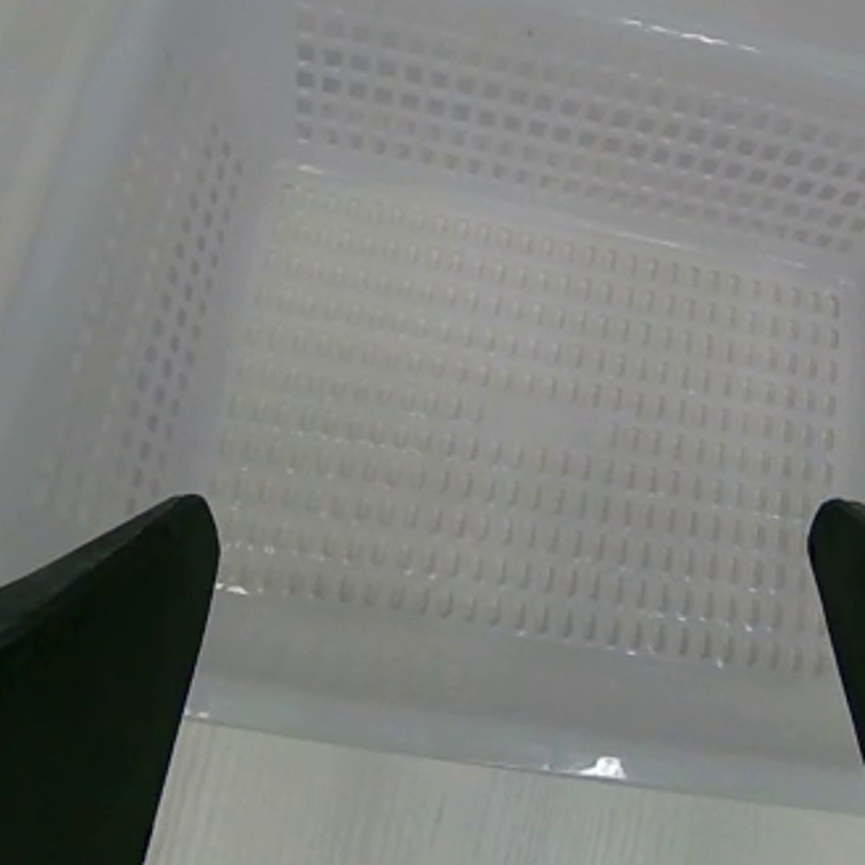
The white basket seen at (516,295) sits 0.30 metres from the gripper's fingertips.
